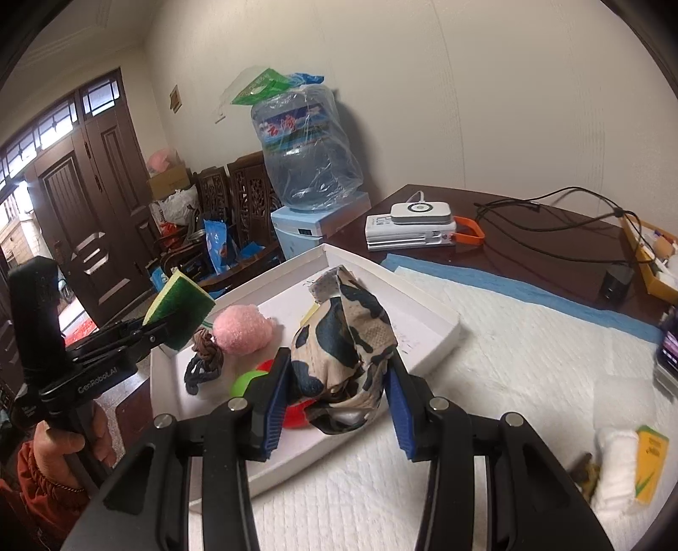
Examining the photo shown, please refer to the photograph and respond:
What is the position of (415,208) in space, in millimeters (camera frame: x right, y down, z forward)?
(128, -127, 395)

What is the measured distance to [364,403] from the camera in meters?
0.10

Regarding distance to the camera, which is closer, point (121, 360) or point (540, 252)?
point (121, 360)

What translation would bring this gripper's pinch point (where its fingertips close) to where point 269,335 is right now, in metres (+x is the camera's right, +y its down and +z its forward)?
(-0.079, 0.020, 0.166)

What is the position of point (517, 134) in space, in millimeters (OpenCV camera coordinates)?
(435, -365, 434)

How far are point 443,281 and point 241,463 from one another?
1.077 ft

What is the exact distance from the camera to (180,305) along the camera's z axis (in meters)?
0.19

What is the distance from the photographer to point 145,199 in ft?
6.92

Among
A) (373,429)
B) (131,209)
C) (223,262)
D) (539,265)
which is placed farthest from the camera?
(131,209)

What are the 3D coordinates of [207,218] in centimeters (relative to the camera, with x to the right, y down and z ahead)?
(-82.1, -43.5, 147.5)

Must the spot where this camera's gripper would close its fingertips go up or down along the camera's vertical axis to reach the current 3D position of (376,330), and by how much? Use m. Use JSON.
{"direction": "up", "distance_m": 0.019}

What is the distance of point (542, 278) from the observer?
283 mm

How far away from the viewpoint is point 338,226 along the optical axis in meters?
0.78

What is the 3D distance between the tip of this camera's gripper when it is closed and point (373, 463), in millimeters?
116

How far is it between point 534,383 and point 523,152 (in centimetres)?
56.5

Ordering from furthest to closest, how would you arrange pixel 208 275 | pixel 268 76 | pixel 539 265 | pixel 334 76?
pixel 208 275, pixel 334 76, pixel 268 76, pixel 539 265

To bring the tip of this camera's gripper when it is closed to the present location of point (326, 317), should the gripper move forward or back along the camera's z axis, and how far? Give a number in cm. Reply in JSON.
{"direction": "back", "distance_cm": 2.7}

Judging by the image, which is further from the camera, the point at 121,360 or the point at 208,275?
the point at 208,275

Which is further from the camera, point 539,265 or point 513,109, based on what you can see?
point 513,109

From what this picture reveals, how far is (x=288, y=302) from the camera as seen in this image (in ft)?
1.20

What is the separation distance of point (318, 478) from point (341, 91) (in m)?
0.94

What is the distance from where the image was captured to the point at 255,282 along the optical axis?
364mm

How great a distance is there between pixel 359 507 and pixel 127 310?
3151 millimetres

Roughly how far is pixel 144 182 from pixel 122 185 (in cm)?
26.2

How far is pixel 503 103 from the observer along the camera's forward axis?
40.8cm

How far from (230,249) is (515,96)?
3.633ft

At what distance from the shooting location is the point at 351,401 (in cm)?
9.3
